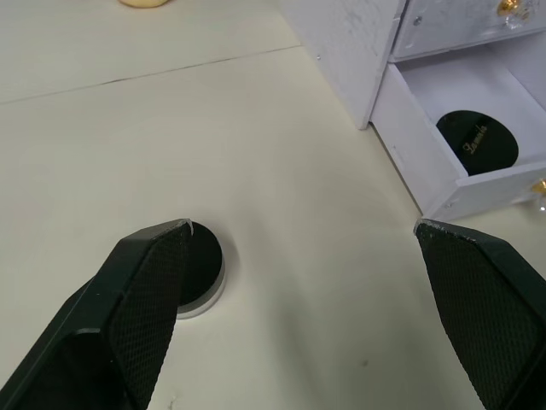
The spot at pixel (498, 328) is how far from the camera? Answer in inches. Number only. 2.6
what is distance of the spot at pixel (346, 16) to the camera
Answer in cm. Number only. 24.4
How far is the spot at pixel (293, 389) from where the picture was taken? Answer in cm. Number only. 17.7
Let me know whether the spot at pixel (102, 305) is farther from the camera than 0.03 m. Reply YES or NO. YES
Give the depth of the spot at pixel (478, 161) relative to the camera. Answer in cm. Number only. 20.7
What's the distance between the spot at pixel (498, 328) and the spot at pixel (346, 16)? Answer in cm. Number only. 24.0
